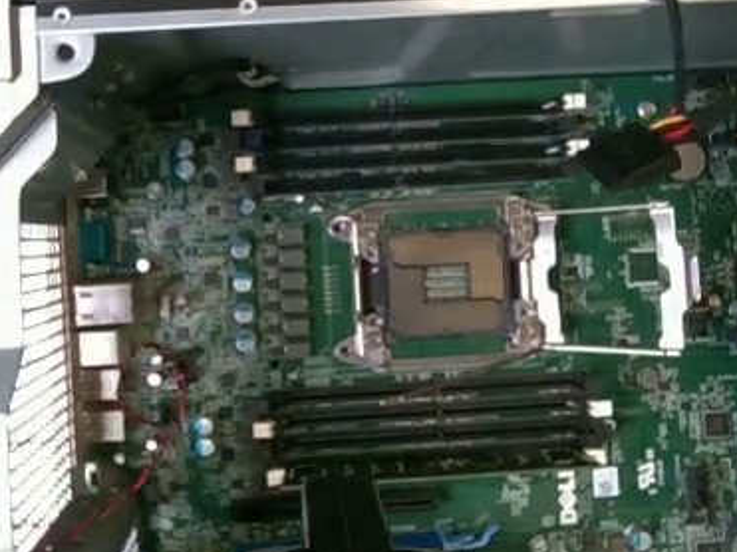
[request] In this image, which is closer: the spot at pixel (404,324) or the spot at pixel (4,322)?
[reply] spot at pixel (4,322)
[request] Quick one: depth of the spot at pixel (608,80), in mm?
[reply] 372
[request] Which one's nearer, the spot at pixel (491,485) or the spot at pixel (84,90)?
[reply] spot at pixel (84,90)
